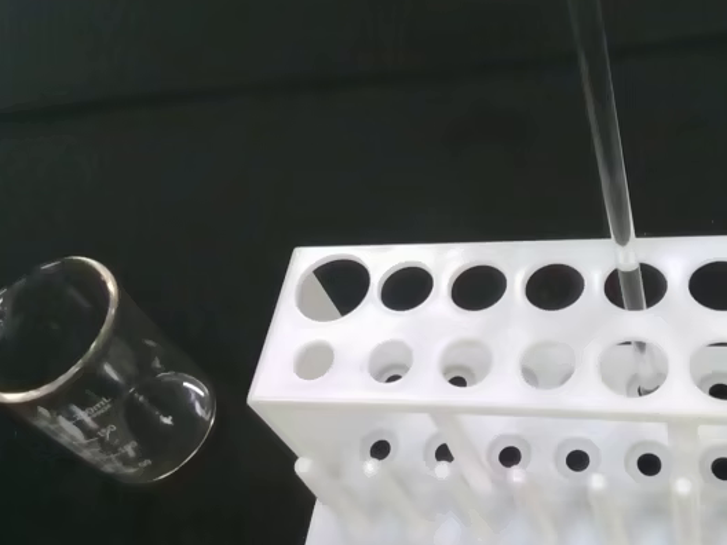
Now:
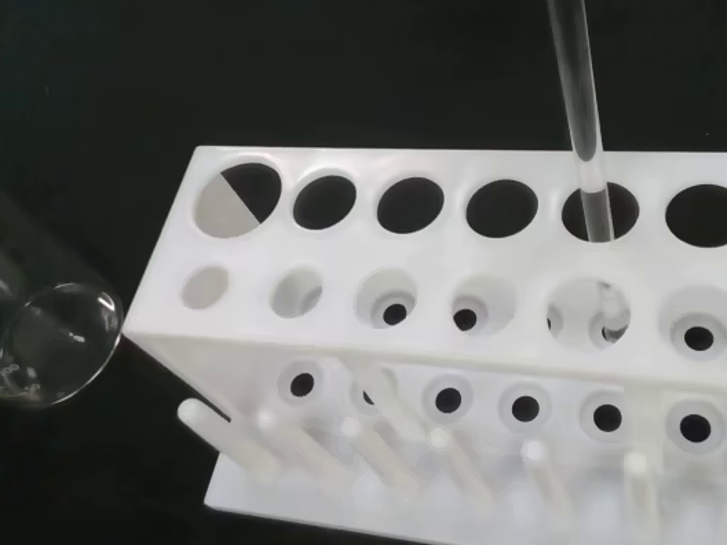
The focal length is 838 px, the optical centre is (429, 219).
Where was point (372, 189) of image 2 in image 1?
[445, 276]
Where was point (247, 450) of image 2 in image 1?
[342, 505]
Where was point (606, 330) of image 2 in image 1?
[642, 390]
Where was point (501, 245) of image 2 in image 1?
[558, 316]
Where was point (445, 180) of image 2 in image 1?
[506, 266]
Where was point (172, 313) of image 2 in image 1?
[290, 383]
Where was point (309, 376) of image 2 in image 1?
[385, 442]
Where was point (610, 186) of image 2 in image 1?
[641, 266]
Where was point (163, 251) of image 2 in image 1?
[275, 334]
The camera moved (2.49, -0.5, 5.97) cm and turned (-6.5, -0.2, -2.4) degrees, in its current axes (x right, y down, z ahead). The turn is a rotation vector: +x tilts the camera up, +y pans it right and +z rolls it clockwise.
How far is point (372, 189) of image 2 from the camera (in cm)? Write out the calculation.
In image 1: (445, 276)
Lens distortion: small
Corrected for the turn = (445, 276) rotated by (6.5, 0.2, 2.4) degrees = (447, 182)
Shift in x = 447 - 372 = 75 px
Pixels from centre = 447 - 429 = 18 px
Depth = (focal length · move right - pixels from centre · move ahead) / shift = (838 · 2.49 - 18 · 5.97) / 75 = (2086.62 - 107.46) / 75 = 1979.16 / 75 = 26.4 cm
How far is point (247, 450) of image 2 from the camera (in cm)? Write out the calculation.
In image 1: (342, 505)
Lens distortion: small
Corrected for the turn = (342, 505) rotated by (6.5, 0.2, 2.4) degrees = (338, 399)
Shift in x = 338 - 247 = 91 px
Pixels from centre = 338 - 429 = -91 px
Depth = (focal length · move right - pixels from centre · move ahead) / shift = (838 · 2.49 - (-91) · 5.97) / 91 = (2086.62 - (-543.27)) / 91 = 2629.89 / 91 = 28.9 cm
